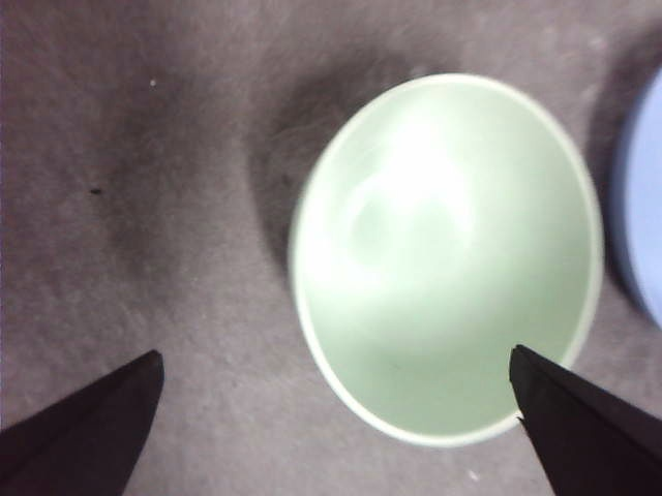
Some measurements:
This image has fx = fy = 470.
**Along the tool's pointing axis, how far past the tip is the plate at pixel <641, 217>? Measure in centimeters. No need to be exact.**
The plate at pixel <641, 217> is 16 cm ahead.

**From the wrist camera view, is the plate at pixel <641, 217> on the gripper's left side? True or false?**
false

**How far sideways must you move the gripper to be aligned with the bowl at pixel <445, 259>? Measure in centimeters. No need to be exact.**
Something like 5 cm to the right.

